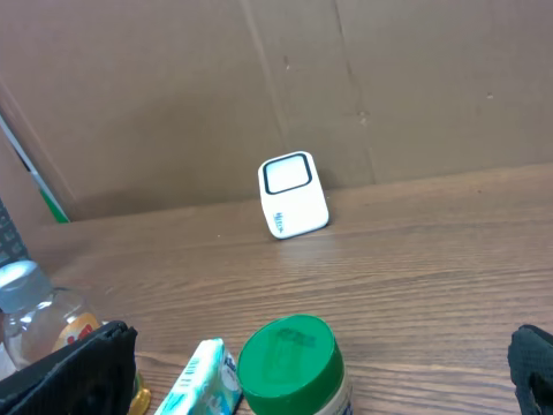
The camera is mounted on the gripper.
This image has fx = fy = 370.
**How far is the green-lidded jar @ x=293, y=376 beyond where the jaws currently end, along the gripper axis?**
8.6 cm.

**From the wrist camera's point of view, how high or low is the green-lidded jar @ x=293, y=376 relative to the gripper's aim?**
11.1 cm down.

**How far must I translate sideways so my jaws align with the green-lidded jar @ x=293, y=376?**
2.3 cm to the left.

